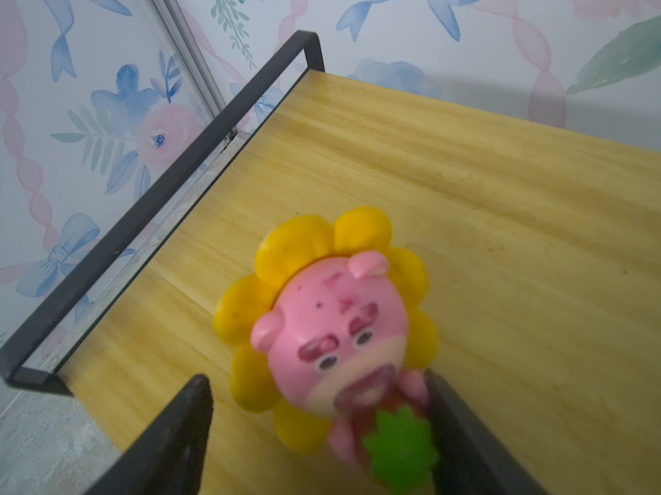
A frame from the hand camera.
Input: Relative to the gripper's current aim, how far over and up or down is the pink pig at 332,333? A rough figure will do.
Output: right 0 inches and up 1 inch
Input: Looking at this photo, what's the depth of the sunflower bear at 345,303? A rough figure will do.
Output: about 3 inches
